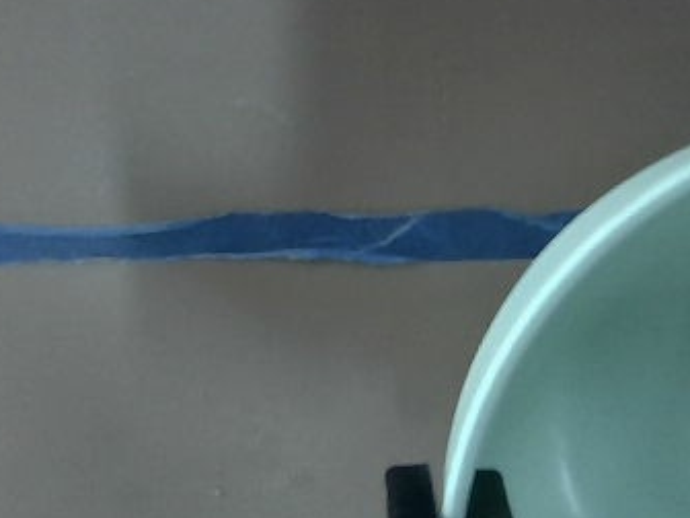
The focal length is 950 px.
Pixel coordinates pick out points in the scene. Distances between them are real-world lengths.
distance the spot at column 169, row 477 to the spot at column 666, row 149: 4.7in.
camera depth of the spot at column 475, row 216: 7.2in.
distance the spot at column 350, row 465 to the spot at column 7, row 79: 4.0in.
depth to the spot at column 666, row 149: 7.1in.
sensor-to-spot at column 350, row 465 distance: 7.8in.
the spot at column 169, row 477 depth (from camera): 7.8in.
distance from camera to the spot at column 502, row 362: 5.8in.
